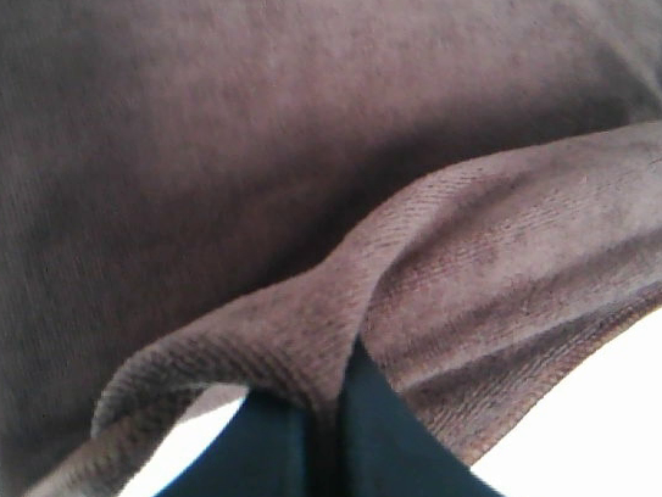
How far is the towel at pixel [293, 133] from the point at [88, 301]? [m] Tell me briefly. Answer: About 0.09 m apart.
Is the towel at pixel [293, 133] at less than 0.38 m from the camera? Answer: yep
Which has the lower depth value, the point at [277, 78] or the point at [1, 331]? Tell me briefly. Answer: That's the point at [1, 331].
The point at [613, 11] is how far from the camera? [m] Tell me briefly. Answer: The camera is 0.29 m from the point at [613, 11].
